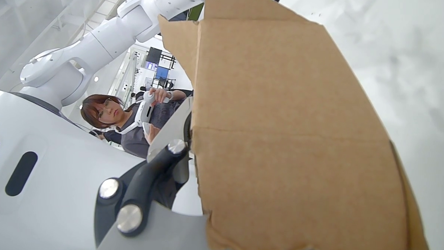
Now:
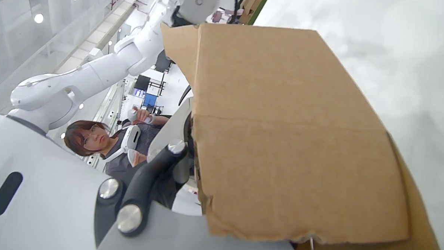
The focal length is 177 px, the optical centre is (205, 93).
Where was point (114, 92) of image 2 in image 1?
[127, 65]
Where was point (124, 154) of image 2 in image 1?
[139, 127]
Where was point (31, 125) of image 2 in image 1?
[43, 103]
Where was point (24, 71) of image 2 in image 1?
[39, 45]
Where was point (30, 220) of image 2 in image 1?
[47, 198]
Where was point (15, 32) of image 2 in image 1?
[26, 6]
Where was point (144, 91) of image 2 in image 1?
[156, 64]
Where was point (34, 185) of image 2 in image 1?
[49, 164]
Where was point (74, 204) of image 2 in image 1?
[90, 181]
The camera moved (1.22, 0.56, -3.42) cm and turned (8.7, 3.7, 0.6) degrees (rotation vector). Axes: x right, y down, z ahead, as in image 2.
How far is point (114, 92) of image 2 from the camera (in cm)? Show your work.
In image 1: (127, 65)
Lens distortion: small
Without the rotation = (127, 65) rotated by (-8.7, -3.7, -0.6) degrees = (114, 93)
Parallax in y = 93 - 92 = 1 px, too small to triangulate
Depth by eye: about 571.7 cm
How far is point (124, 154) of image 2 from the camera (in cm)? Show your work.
In image 1: (139, 127)
Lens distortion: small
Without the rotation = (139, 127) rotated by (-8.7, -3.7, -0.6) degrees = (123, 158)
Parallax in y = 158 - 154 = 4 px, too small to triangulate
Depth by eye: about 89.1 cm
